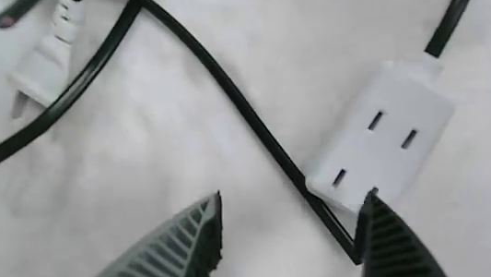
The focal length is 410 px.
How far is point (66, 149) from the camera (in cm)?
17.1
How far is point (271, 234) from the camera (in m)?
0.17
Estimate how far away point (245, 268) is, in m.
0.17
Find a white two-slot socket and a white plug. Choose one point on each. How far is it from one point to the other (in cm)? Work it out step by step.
White two-slot socket: at (391, 127), depth ≈ 15.1 cm
White plug: at (41, 74), depth ≈ 16.2 cm
Difference in the image plane ≈ 13.4 cm
Depth difference = 16.2 - 15.1 = 1.1 cm
Total distance = sqrt(difference in the image plane^2 + depth difference^2) = sqrt(13.4^2 + 1.1^2) = 13.4 cm
